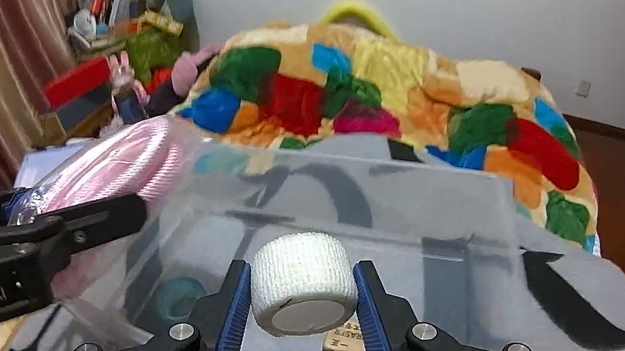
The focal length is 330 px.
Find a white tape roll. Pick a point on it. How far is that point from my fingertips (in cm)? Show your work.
Where the fingertips would meet: pixel (300, 281), depth: about 12.9 cm
White tape roll: pixel (304, 291), depth: about 9.7 cm
Ahead = object depth - fingertip depth = 9.7 - 12.9 = -3.2 cm
Right of the fingertips: about 0.1 cm
Down from the fingertips: about -0.6 cm
Distance = sqrt(ahead^2 + right^2 + down^2) = sqrt((-3.2)^2 + 0.1^2 + (-0.6)^2) = 3.3 cm
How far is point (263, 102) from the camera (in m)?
0.655
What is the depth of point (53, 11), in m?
1.238
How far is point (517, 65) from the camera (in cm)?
129.6
